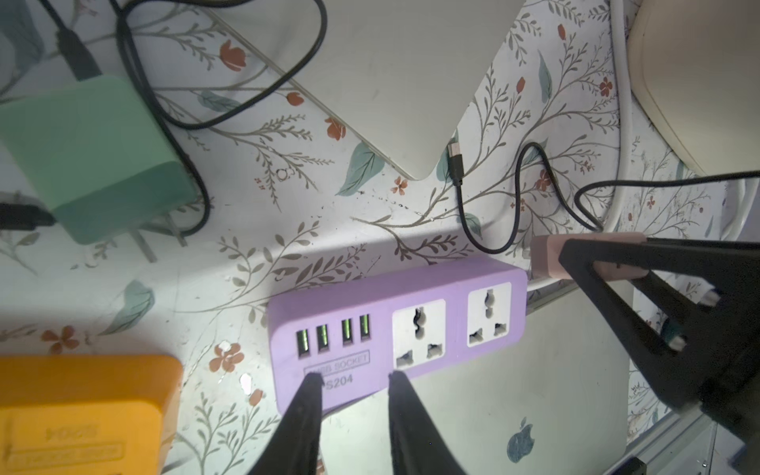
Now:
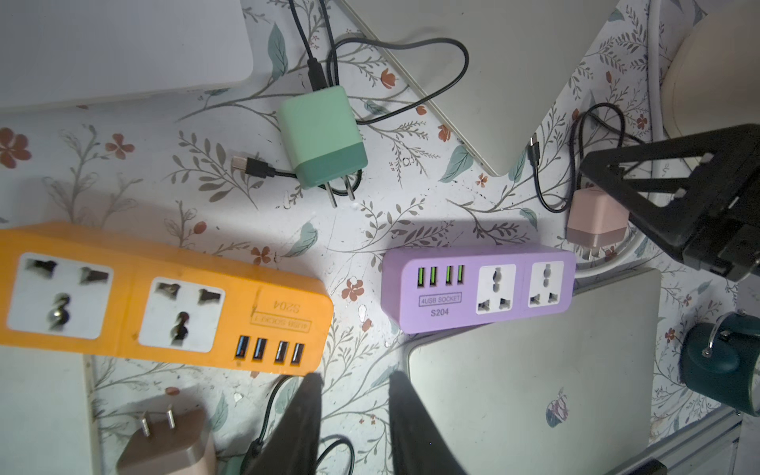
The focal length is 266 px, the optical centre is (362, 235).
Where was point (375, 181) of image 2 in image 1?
[236, 208]
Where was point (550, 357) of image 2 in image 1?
[509, 384]
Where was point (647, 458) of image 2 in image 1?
[626, 457]
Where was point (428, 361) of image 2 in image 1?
[344, 430]
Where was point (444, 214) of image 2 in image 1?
[350, 238]
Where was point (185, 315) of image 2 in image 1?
out of view
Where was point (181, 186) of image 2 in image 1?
out of view
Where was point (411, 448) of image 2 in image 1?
on the gripper
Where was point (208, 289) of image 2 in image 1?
out of view
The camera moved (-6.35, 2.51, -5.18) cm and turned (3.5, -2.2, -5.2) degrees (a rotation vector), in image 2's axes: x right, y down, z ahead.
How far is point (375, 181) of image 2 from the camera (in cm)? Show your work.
Same point in image 1: (236, 208)
Lens distortion: small
Corrected for the turn = (236, 208) rotated by (-3.5, 2.2, 5.2) degrees = (251, 214)
Shift in x = 251 - 375 = -124 px
Pixels from centre = 251 - 362 = -111 px
Depth = (focal length * move right - pixels from centre * move ahead) / shift = (266 * (-6.35) - (-111) * (-5.18)) / (-124) = (-1689.1 - 574.98) / (-124) = -2264.08 / (-124) = 18.3 cm
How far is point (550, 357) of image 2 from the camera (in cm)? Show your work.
Same point in image 1: (509, 384)
Lens distortion: small, but non-square pixels can throw off triangulation
Depth: about 24.5 cm
